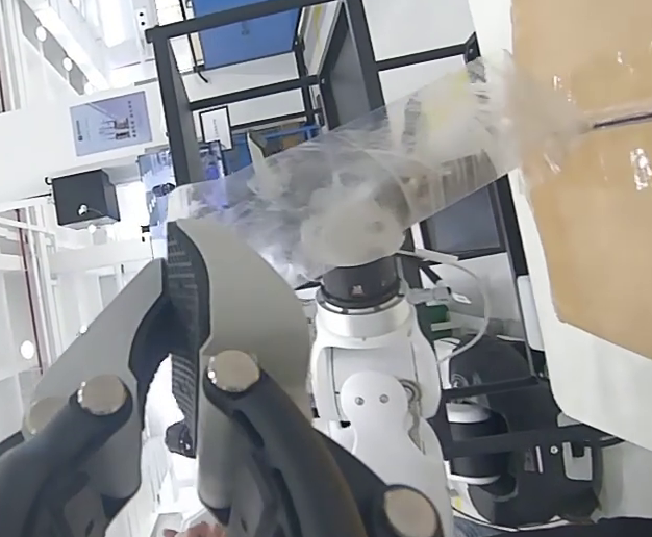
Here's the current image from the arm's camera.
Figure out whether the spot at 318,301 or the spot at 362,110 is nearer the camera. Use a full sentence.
Between the spot at 362,110 and the spot at 318,301, the lens is nearest to the spot at 318,301.
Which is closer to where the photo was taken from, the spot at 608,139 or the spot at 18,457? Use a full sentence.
Of the two, the spot at 608,139 and the spot at 18,457, the one nearest the camera is the spot at 18,457.
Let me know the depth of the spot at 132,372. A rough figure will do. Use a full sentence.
The camera sees the spot at 132,372 at a depth of 9 centimetres.
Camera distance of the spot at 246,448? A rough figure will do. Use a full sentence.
The depth at the spot at 246,448 is 8 centimetres.
